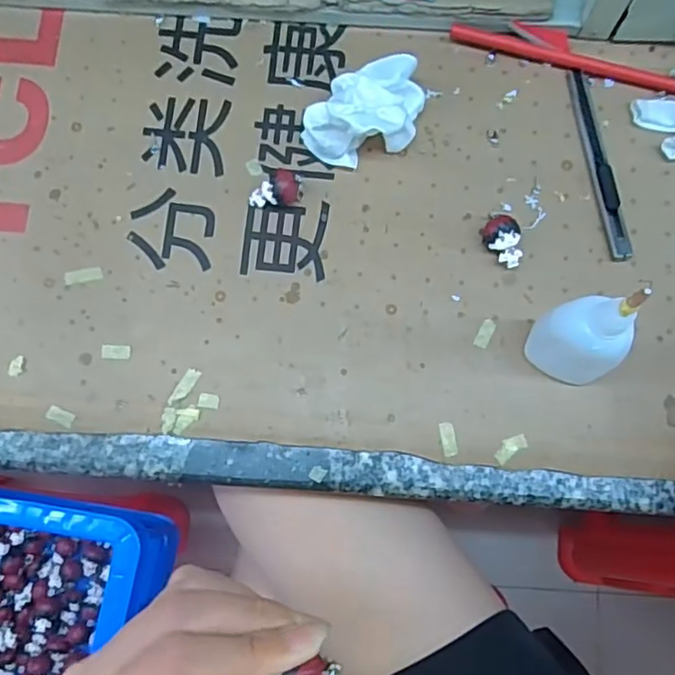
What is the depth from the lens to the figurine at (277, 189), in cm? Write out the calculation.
Opposite edges: (250, 195), (300, 195)
Real span parallel to the image plane ≈ 2.9 cm
Span in the image = 300 - 250 = 50 px
Focal length ≈ 610 px
Depth = focal length · real span / span in the image = 610 · 2.9 / 50 = 35.4 cm
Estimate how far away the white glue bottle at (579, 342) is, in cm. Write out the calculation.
Opposite edges: (526, 359), (650, 289)
Real span parallel to the image plane ≈ 7.2 cm
Span in the image = √((650 - 526)² + (359 - 289)²) = 142 px
Depth = focal length · real span / span in the image = 610 · 7.2 / 142 = 30.9 cm
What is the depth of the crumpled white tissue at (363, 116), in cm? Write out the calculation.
Opposite edges: (301, 138), (424, 92)
Real span parallel to the image plane ≈ 7.6 cm
Span in the image = √((424 - 301)² + (138 - 92)²) = 131 px
Depth = focal length · real span / span in the image = 610 · 7.6 / 131 = 35.4 cm
